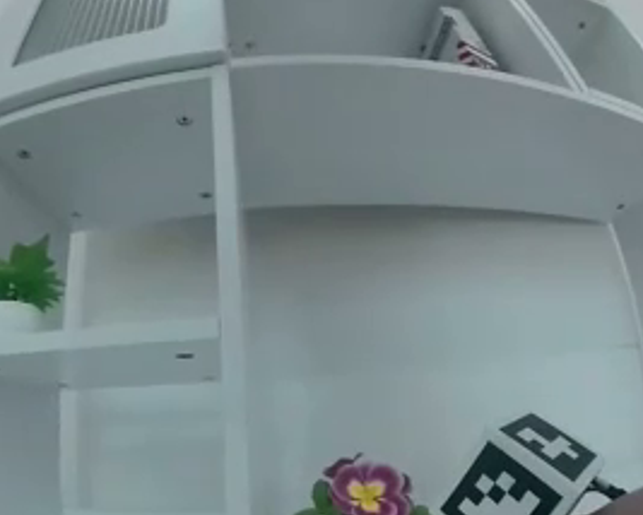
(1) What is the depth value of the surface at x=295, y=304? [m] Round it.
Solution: 0.54
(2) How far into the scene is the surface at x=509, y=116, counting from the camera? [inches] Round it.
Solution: 17
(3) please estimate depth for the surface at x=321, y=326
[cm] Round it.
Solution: 53
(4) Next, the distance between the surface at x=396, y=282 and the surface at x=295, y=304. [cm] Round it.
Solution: 16
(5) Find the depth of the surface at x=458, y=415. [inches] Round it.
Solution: 20
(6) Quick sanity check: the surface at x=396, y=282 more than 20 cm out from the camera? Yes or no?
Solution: Yes.
